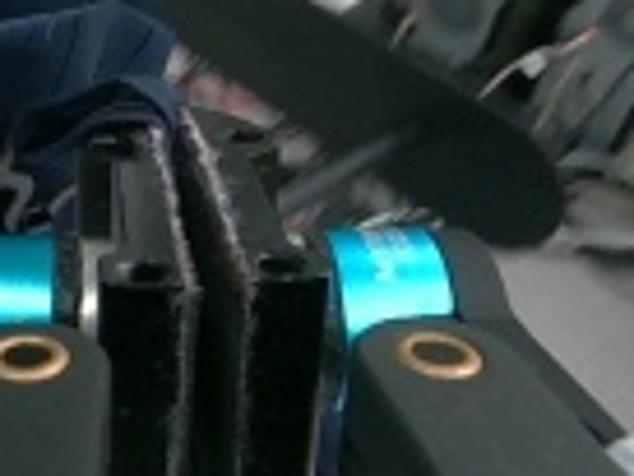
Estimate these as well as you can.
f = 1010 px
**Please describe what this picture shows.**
The picture shows a close view of a black gripper with bright blue cylindrical parts and dark blue fabric at its tips, in front of a long black object with a rounded end and a blurred, cluttered background.

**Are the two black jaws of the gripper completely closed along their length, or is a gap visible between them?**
A narrow gap is visible between the two jaws.

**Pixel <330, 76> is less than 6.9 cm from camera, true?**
No.

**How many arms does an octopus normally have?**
Eight arms.

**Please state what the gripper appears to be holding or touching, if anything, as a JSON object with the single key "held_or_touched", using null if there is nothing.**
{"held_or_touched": "dark blue fabric"}

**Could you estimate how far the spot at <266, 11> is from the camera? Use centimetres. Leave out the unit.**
17.1

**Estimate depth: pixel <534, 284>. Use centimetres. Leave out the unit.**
149.9

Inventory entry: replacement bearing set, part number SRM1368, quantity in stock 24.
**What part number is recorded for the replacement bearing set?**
The recorded part number is SRM1368.

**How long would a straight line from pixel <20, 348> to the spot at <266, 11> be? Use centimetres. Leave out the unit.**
11.3

